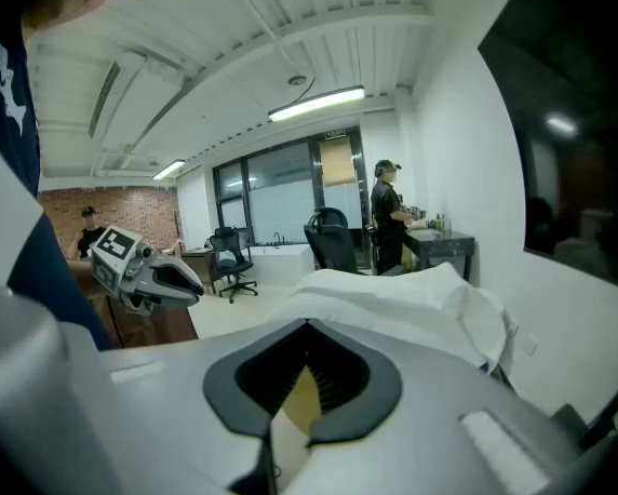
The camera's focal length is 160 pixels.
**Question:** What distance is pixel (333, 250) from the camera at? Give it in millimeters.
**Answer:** About 1060 mm

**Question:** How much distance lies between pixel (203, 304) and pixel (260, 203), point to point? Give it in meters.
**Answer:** About 2.25 m

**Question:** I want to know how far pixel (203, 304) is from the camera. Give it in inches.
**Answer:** About 87 in

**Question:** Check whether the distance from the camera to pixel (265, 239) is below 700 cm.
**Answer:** Yes

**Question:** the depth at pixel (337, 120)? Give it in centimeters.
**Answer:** About 234 cm

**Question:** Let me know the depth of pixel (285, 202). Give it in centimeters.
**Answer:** About 319 cm

